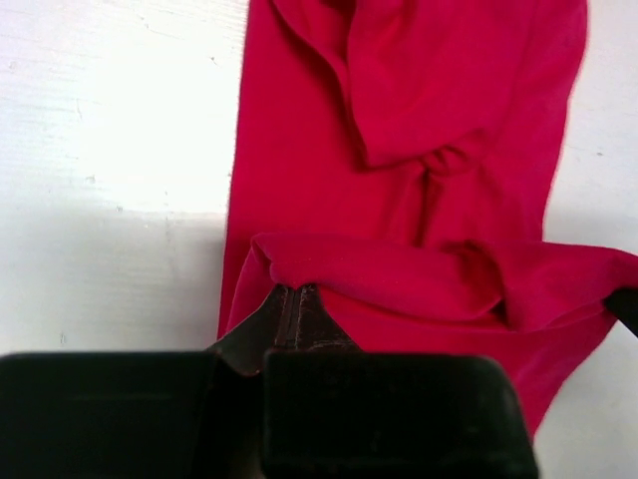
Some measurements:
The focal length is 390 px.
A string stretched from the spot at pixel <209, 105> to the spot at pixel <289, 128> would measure 44 millimeters.
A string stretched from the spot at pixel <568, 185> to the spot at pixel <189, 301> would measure 262 millimeters.
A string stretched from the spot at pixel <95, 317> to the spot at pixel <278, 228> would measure 106 millimeters.
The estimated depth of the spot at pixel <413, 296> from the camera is 173 millimeters.
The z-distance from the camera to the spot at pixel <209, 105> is 206 millimeters.
